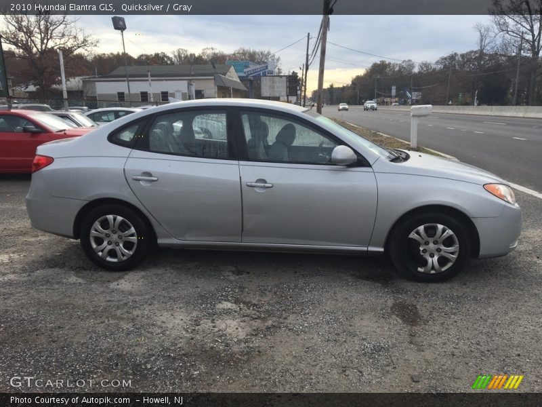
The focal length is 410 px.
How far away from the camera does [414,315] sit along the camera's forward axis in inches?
127

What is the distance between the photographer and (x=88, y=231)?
3943 millimetres

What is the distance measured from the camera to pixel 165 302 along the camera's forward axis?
344 cm

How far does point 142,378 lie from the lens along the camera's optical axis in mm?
2506

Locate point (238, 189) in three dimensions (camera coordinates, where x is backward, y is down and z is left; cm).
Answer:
(-371, -13, 29)

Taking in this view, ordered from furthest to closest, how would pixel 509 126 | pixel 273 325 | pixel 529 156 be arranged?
pixel 509 126, pixel 529 156, pixel 273 325

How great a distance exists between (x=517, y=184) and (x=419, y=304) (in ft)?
19.0

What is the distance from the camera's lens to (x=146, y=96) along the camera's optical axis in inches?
2090

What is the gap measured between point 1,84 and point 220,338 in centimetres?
1785

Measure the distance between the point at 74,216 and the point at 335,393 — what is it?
2935 mm

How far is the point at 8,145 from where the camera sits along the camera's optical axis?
26.8ft

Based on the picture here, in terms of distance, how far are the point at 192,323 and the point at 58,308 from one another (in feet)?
3.80

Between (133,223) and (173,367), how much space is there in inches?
67.0

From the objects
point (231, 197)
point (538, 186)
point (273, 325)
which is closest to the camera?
point (273, 325)

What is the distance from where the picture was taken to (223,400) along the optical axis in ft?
7.63

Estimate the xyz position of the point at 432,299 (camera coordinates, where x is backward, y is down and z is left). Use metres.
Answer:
(-3.48, 0.82, -1.37)

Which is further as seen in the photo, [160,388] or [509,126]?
[509,126]

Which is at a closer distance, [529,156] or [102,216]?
[102,216]

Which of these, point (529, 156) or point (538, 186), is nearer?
point (538, 186)

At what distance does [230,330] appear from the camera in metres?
3.02

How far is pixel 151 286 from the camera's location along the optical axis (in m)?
3.71

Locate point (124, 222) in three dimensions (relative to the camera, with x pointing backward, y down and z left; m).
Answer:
(-3.90, 0.18, 1.39)

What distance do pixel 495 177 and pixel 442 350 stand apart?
1.96 m
